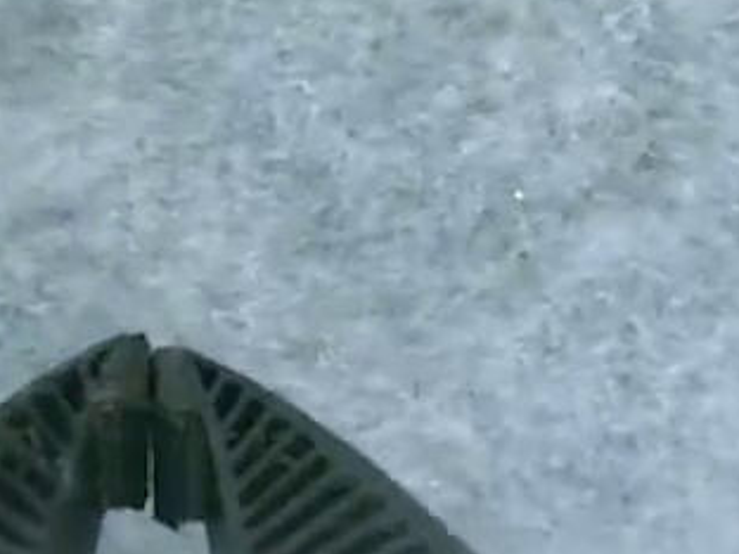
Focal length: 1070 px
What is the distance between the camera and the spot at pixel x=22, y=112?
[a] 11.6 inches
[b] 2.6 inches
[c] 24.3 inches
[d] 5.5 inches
[d] 5.5 inches
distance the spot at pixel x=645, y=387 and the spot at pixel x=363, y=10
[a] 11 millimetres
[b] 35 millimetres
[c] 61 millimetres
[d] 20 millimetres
[c] 61 millimetres
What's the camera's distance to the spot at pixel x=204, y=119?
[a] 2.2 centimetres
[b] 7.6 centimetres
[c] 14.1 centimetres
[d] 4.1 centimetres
[c] 14.1 centimetres
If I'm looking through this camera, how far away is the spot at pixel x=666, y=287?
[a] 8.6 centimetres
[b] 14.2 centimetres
[b] 14.2 centimetres
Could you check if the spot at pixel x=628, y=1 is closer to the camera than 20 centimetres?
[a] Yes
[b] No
[a] Yes
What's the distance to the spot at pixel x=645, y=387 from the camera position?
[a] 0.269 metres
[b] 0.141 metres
[b] 0.141 metres
